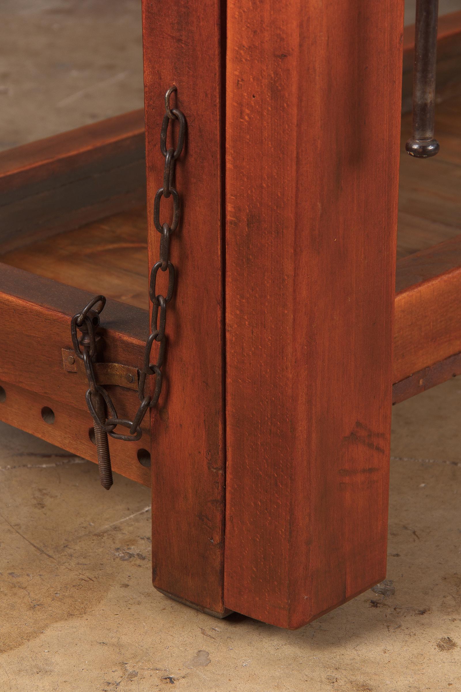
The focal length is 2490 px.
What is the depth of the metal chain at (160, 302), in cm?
217.7
